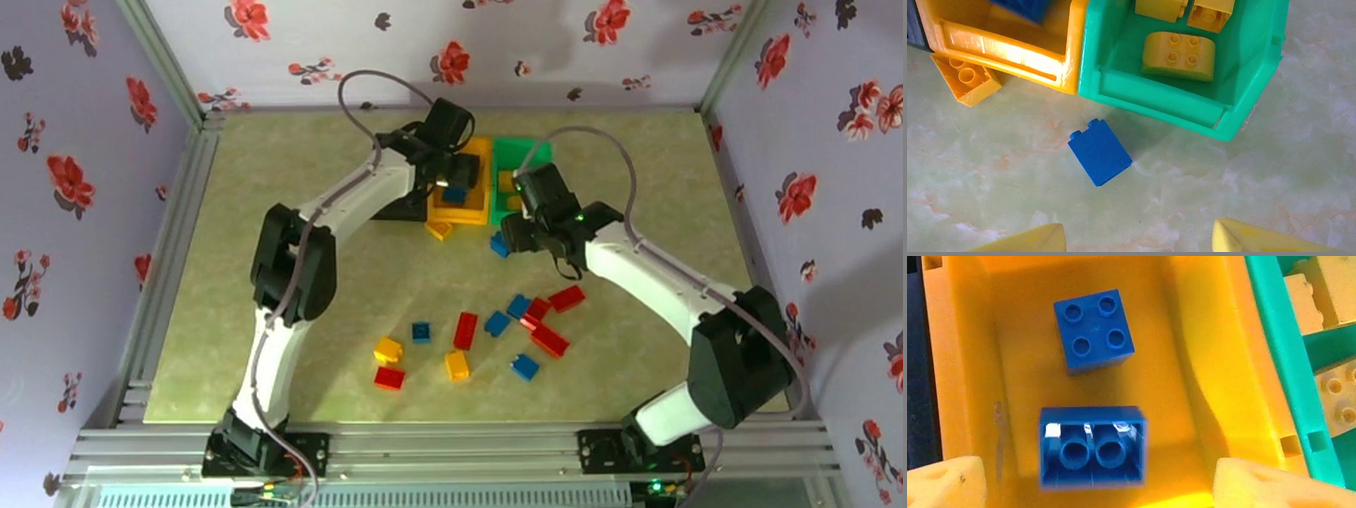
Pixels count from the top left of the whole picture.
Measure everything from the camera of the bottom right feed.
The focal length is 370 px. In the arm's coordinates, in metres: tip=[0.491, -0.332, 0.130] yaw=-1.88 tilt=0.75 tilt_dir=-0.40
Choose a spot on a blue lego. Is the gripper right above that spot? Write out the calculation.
Blue lego: at (1092, 448)
Spot straight below the gripper: (1086, 441)
Error right in the image: about 0.003 m
Error up in the image: about -0.003 m
Image right, in the arm's axes = (cos(yaw), sin(yaw)) = (cos(-1.88), sin(-1.88)) = (-0.304, -0.953)
Image up, in the arm's axes = (-sin(yaw), cos(yaw)) = (0.953, -0.304)
Move = error right * image right + error up * image up = 0.003 * (-0.304, -0.953) + (-0.003) * (0.953, -0.304) = (-0.004, -0.002) m
New position = tip + move = (0.491, -0.332) + (-0.004, -0.002) = (0.487, -0.334) m
Length of the move = sqrt((-0.004)^2 + (-0.002)^2) = 0.004 m
Lined up (within 0.02 m)? 0.004 < 0.02, so yes
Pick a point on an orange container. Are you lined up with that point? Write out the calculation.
Orange container: at (968, 330)
Spot straight below the gripper: (1086, 441)
Error right in the image: about -0.048 m
Error up in the image: about 0.042 m
Image right, in the arm's axes = (cos(yaw), sin(yaw)) = (cos(-1.88), sin(-1.88)) = (-0.304, -0.953)
Image up, in the arm's axes = (-sin(yaw), cos(yaw)) = (0.953, -0.304)
Move = error right * image right + error up * image up = -0.048 * (-0.304, -0.953) + 0.042 * (0.953, -0.304) = (0.055, 0.033) m
New position = tip + move = (0.491, -0.332) + (0.055, 0.033) = (0.546, -0.299) m
Length of the move = sqrt(0.055^2 + 0.033^2) = 0.064 m
Lined up (within 0.02 m)? 0.064 >= 0.02, so no
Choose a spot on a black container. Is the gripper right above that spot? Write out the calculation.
Black container: at (909, 300)
Spot straight below the gripper: (1086, 441)
Error right in the image: about -0.066 m
Error up in the image: about 0.049 m
Image right, in the arm's axes = (cos(yaw), sin(yaw)) = (cos(-1.88), sin(-1.88)) = (-0.304, -0.953)
Image up, in the arm's axes = (-sin(yaw), cos(yaw)) = (0.953, -0.304)
Move = error right * image right + error up * image up = -0.066 * (-0.304, -0.953) + 0.049 * (0.953, -0.304) = (0.067, 0.048) m
New position = tip + move = (0.491, -0.332) + (0.067, 0.048) = (0.558, -0.284) m
Length of the move = sqrt(0.067^2 + 0.048^2) = 0.082 m
Lined up (within 0.02 m)? 0.082 >= 0.02, so no
